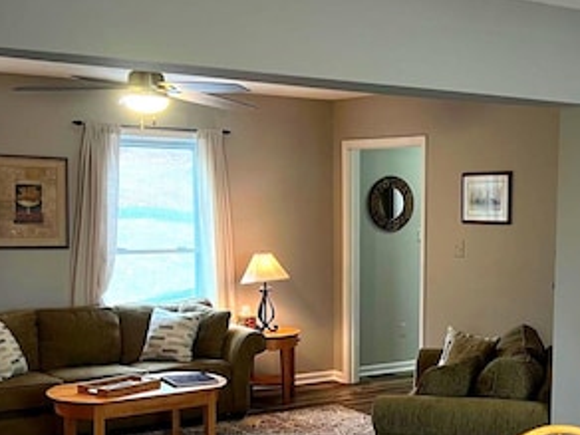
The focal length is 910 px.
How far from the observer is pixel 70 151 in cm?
731

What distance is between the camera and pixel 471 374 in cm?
453

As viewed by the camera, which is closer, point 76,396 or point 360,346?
point 76,396

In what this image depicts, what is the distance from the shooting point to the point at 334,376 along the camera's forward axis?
8384 mm

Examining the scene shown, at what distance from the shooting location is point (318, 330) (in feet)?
27.5

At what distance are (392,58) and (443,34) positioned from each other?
27cm

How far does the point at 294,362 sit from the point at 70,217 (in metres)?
2.27

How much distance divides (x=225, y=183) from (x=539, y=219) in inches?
116

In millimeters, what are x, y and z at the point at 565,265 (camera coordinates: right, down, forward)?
(1275, 216, 4115)

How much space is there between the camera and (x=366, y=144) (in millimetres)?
7936

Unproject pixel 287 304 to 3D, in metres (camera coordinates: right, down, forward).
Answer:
(-0.02, 0.78, 8.20)

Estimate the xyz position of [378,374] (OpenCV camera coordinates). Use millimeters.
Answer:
(829, 1480, 8505)

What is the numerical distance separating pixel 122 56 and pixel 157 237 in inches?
191

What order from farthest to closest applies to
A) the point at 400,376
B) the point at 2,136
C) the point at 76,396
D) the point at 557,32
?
1. the point at 400,376
2. the point at 2,136
3. the point at 76,396
4. the point at 557,32

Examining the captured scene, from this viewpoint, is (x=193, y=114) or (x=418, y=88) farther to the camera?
(x=193, y=114)

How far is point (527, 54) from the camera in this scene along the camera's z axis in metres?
3.77

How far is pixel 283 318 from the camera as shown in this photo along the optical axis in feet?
26.9

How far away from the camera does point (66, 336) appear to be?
6.88 meters

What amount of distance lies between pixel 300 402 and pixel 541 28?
444 centimetres

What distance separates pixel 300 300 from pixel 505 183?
2.71 m

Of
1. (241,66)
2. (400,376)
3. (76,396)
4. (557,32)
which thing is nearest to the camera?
(241,66)

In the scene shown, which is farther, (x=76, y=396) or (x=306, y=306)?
(x=306, y=306)

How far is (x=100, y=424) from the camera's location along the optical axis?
554 centimetres
